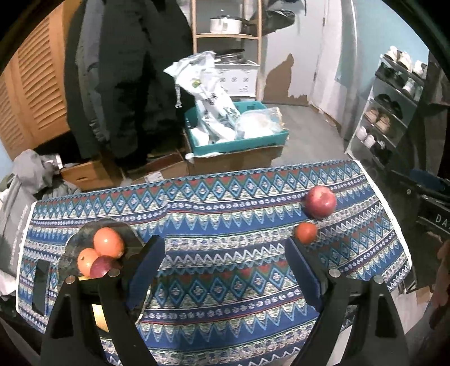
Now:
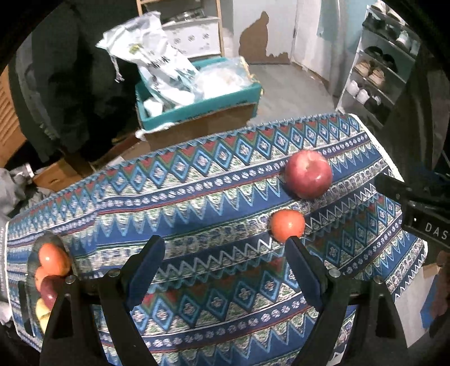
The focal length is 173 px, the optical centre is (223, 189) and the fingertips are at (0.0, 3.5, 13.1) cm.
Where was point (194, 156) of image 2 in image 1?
[245, 182]
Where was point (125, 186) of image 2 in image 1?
[191, 194]
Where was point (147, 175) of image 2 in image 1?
[210, 190]
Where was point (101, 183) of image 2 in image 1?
[168, 189]
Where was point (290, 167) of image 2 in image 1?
[309, 196]
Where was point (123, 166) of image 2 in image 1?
[189, 179]
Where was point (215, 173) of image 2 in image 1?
[259, 196]
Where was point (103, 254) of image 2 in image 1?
[172, 241]
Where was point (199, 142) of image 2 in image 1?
[248, 173]
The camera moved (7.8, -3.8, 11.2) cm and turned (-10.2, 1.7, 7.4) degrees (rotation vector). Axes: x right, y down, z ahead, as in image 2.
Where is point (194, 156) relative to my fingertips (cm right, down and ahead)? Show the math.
Match in image 1: (245, 182)
Lens distortion: small
With the camera's turn undone = (245, 182) rotated by (10.2, -1.7, -7.4) degrees = (237, 148)
Disparity in x = 237 - 194 = 43 px
Pixels from centre = 237 - 223 = 14 px
Depth = (focal length × move right - pixels from centre × move ahead) / disparity = (173 × 7.8 - 14 × 11.2) / 43 = (1349.4 - 156.8) / 43 = 1192.6 / 43 = 27.7 cm
Right of the camera ≈ -4.8 cm
Down from the camera ≈ -5.4 cm
From the fingertips = (right, down, depth) - fingertips = (-4.8, -5.4, 27.7) - (0.0, 3.5, 13.1) = (-4.8, -8.9, 14.6) cm
If I closed now, would that point be between the fingertips? no
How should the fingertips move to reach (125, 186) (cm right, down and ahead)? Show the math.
Match in image 1: (191, 194)
Lens distortion: too large to triangulate
Depth by eye ≈ 24.5 cm
Right of the camera ≈ -15.9 cm
Down from the camera ≈ -0.6 cm
From the fingertips = (right, down, depth) - fingertips = (-15.9, -0.6, 24.5) - (0.0, 3.5, 13.1) = (-15.9, -4.1, 11.4) cm
If I closed now, would that point be between the fingertips? no
